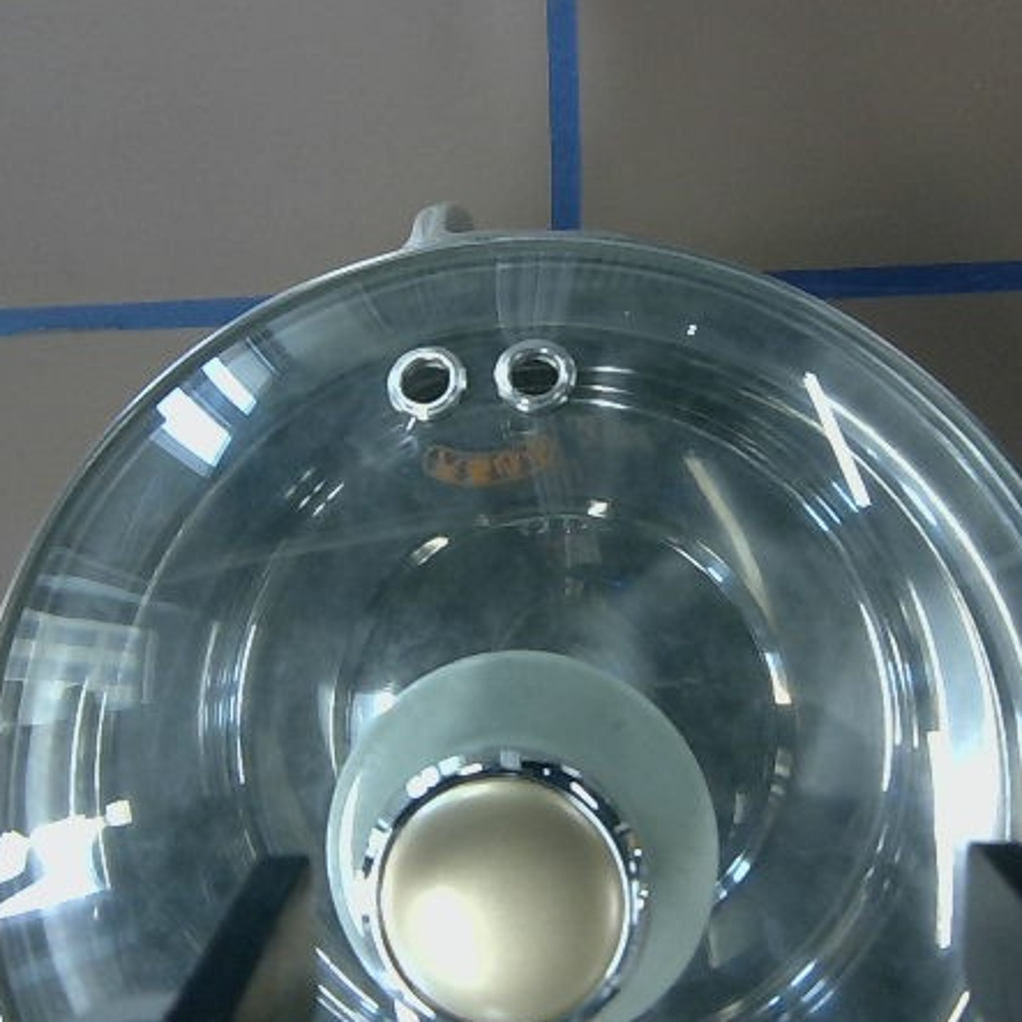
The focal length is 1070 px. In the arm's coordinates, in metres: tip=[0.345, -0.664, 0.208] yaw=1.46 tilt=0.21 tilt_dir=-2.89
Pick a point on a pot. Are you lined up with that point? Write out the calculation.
Pot: pixel (610, 741)
Going straight down, the gripper lands at: (632, 871)
Offset right in the image ≈ -0.004 m
Offset up in the image ≈ 0.018 m
Image right, in the arm's axes = (cos(yaw), sin(yaw)) = (cos(1.46), sin(1.46)) = (0.111, 0.994)
Image up, in the arm's axes = (-sin(yaw), cos(yaw)) = (-0.994, 0.111)
Move = offset right × image right + offset up × image up = -0.004 × (0.111, 0.994) + 0.018 × (-0.994, 0.111) = (-0.018, -0.002) m
Goal = tip + move = (0.345, -0.664) + (-0.018, -0.002) = (0.327, -0.666) m
Distance to move = √((-0.018)² + (-0.002)²) = 0.018 m
Lined up (within 0.02 m)? 0.018 < 0.02, so yes
